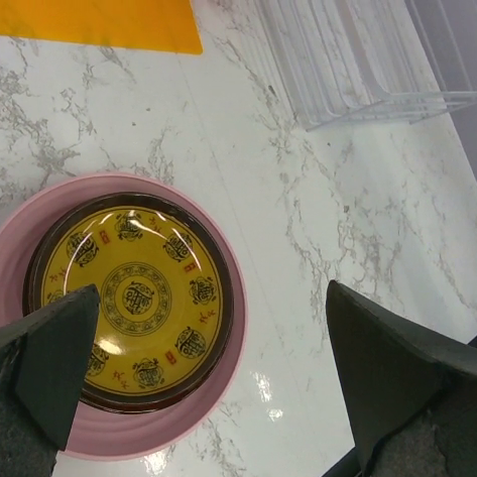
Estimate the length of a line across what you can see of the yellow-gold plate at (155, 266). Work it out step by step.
Real size ≈ 15.2 cm
Opposite edges: (76, 208), (192, 389)
Apparent size = √((192 − 76)² + (389 − 208)²) = 215 px
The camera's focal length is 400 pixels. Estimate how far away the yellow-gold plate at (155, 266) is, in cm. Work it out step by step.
Distance from the camera = focal length × real size / apparent size = 400 × 15.2 / 215 = 28.3 cm
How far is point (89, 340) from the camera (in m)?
0.14
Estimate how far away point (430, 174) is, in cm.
58.6
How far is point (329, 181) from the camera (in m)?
0.46
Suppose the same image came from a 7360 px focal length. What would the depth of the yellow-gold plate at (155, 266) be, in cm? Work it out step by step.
Distance from the camera = focal length × real size / apparent size = 7360 × 15.2 / 215 = 520.3 cm
